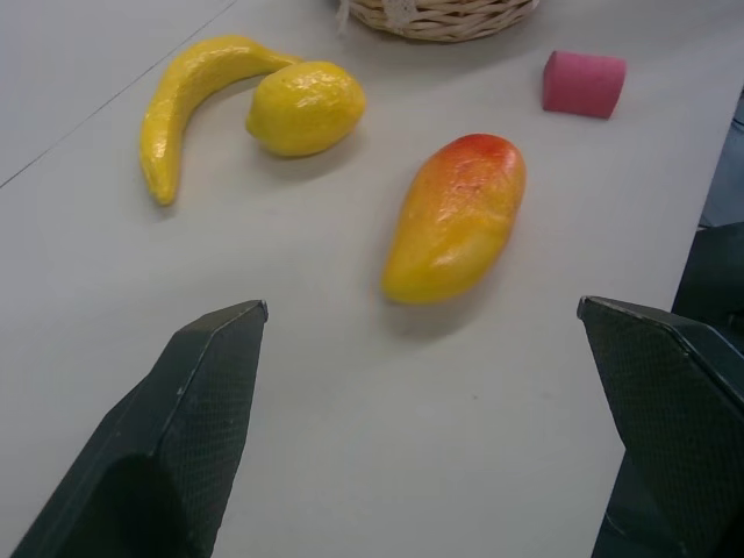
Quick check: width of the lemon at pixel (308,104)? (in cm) roughly 7.2 centimetres
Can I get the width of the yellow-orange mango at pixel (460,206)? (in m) roughly 0.053 metres
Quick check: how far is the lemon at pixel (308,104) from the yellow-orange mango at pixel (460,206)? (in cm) roughly 11.7 centimetres
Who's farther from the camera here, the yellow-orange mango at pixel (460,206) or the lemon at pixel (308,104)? the lemon
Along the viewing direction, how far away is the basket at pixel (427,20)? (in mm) roughly 324 millimetres
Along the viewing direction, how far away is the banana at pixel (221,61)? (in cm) roughly 31.1 centimetres
